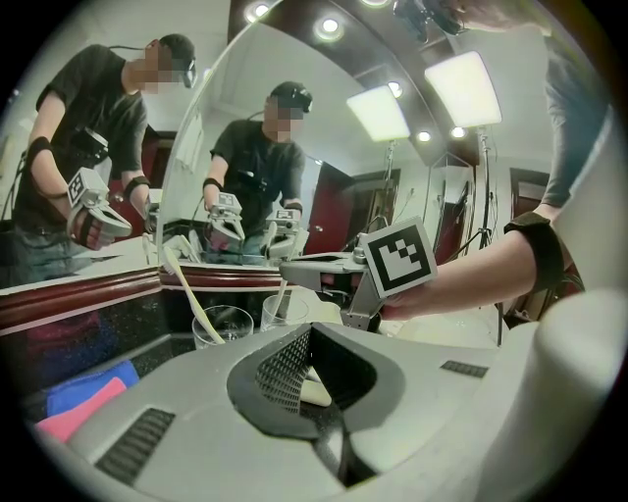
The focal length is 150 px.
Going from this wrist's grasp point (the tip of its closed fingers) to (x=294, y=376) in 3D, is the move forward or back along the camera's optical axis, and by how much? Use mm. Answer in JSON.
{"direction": "back", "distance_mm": 32}

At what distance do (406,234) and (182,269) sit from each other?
0.297 metres

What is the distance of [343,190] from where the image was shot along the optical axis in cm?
202.6

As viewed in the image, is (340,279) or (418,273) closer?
(418,273)

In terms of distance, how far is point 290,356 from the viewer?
7.7 centimetres

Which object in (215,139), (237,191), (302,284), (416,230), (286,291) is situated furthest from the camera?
(215,139)

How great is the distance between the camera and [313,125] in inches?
54.64

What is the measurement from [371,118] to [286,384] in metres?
1.236

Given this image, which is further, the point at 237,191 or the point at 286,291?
the point at 237,191

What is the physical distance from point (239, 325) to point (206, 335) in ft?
0.162

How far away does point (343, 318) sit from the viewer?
18.2 centimetres

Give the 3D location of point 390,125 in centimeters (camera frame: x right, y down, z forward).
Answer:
(52.8, -82.3, 75.2)

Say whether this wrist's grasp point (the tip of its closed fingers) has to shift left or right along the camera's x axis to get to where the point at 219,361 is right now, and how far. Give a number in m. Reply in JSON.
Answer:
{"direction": "left", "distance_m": 0.052}

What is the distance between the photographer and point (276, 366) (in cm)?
6.5

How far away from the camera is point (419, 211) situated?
1.354 m

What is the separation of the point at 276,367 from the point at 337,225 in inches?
81.72

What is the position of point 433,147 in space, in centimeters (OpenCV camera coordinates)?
(111.5, -92.4, 96.2)

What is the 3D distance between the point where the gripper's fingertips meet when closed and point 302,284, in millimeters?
81

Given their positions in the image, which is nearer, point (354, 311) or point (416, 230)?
point (416, 230)

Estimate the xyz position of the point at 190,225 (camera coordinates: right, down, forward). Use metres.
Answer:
(-1.155, -0.214, 1.182)

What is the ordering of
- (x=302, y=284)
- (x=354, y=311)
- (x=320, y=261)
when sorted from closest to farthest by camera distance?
(x=354, y=311) < (x=302, y=284) < (x=320, y=261)

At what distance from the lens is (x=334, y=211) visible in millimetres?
1989

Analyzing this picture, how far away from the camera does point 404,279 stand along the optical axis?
0.417 feet

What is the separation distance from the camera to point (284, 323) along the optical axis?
205 millimetres

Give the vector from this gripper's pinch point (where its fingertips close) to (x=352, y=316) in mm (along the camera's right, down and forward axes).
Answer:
(42, 29, 55)

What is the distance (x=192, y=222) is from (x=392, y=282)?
1646mm
